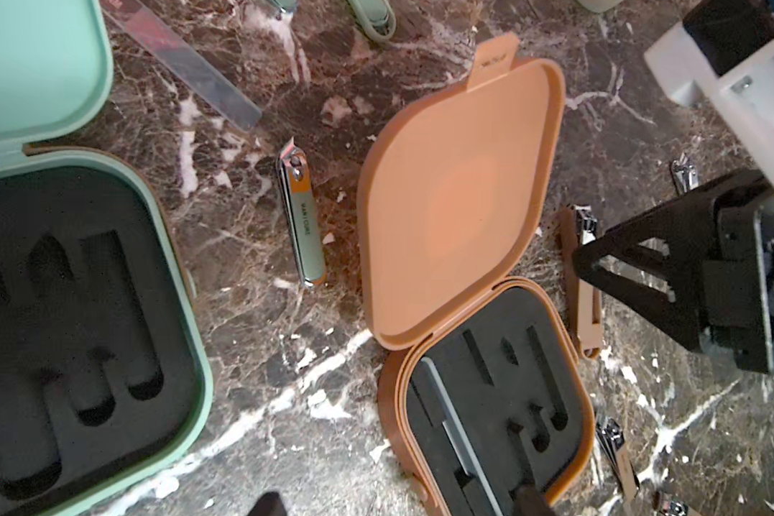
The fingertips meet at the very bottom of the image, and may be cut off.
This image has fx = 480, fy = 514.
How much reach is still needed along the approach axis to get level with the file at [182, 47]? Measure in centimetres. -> About 15.2 centimetres along the axis.
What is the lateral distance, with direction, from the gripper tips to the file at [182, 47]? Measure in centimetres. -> Roughly 8.9 centimetres to the left for the file at [182, 47].
